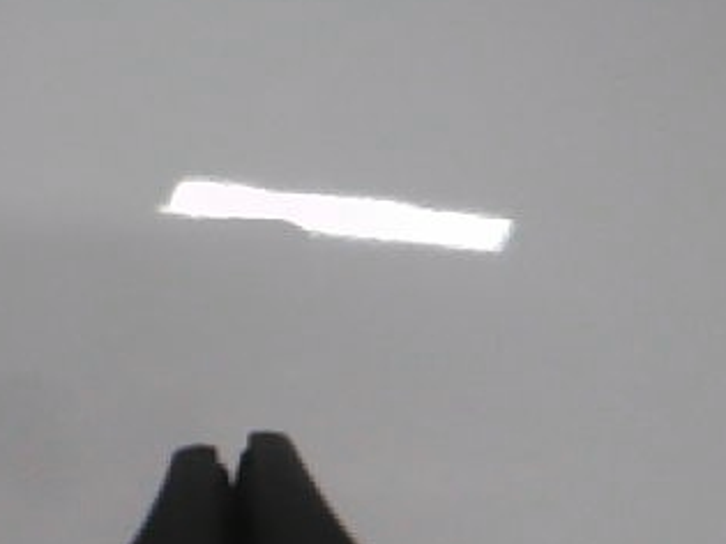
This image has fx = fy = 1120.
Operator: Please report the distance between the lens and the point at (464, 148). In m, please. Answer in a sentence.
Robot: The point at (464, 148) is at a depth of 0.249 m.
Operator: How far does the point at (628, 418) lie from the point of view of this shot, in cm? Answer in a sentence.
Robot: From the viewpoint of this photo, the point at (628, 418) is 24.9 cm away.
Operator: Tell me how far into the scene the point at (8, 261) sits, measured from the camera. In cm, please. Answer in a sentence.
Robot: From the lens, the point at (8, 261) is about 23.8 cm away.
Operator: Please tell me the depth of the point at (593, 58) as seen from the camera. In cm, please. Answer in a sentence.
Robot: The estimated depth of the point at (593, 58) from the camera is 25.3 cm.
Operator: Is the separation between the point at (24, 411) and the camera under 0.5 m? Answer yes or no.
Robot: yes
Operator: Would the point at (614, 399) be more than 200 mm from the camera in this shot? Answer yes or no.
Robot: yes
